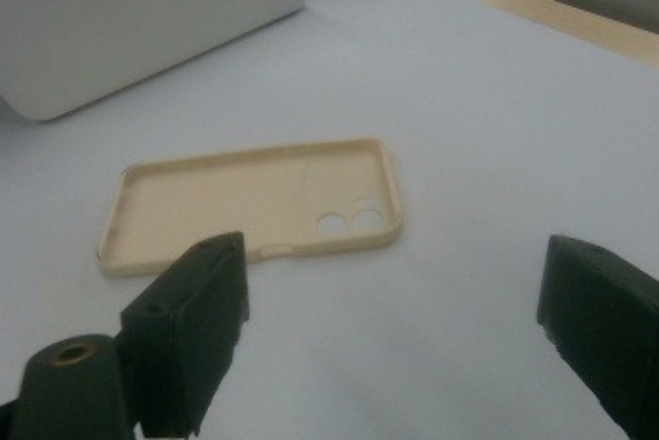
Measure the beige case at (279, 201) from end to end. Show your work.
Actual size ≈ 16.7 cm
Endpoints: (109, 221), (395, 189)
Apparent size = √((395 - 109)² + (221 - 189)²) = 288 px
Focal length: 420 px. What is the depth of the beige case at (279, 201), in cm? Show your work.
Distance from the camera = focal length · actual size / apparent size = 420 · 16.7 / 288 = 24.4 cm
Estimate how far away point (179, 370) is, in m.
0.07
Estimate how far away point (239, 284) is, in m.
0.09
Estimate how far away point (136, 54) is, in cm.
31.4
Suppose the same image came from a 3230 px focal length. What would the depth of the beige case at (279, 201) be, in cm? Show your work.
Distance from the camera = focal length · actual size / apparent size = 3230 · 16.7 / 288 = 187.3 cm
